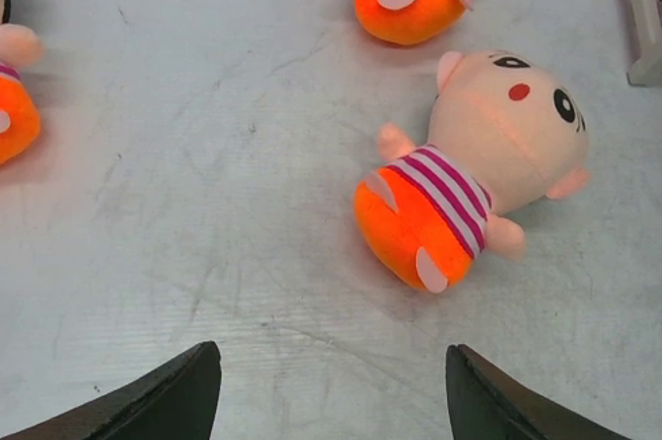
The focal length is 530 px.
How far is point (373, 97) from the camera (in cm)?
41.0
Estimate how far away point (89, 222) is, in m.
0.360
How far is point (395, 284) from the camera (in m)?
0.380
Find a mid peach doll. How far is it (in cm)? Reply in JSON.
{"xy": [507, 146], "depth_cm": 31.7}
